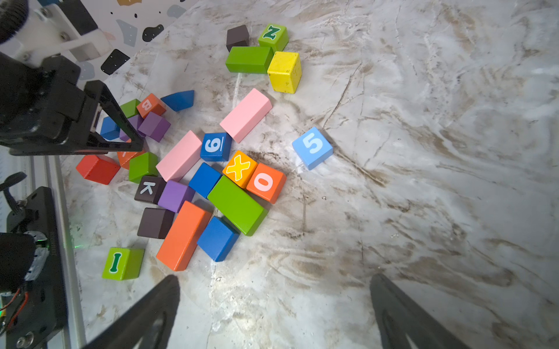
Viewed upside down, would the yellow block at pixel (284,69) look lower in the photo than the long green block at pixel (237,206)?
Answer:
yes
From the camera's view, is it untrue that the dark brown block at pixel (156,223) is not to the left of the yellow block at pixel (284,69)?
Answer:
yes
To extend this photo's scene beyond the gripper, continuing away from the dark brown block at pixel (156,223), should I add canvas on the left or right edge?
Answer:
right
In pixel coordinates with the origin at the top-left and y increasing downward, which has the larger y value: the long green block at pixel (237,206) or the yellow block at pixel (284,69)?
Answer:
the long green block
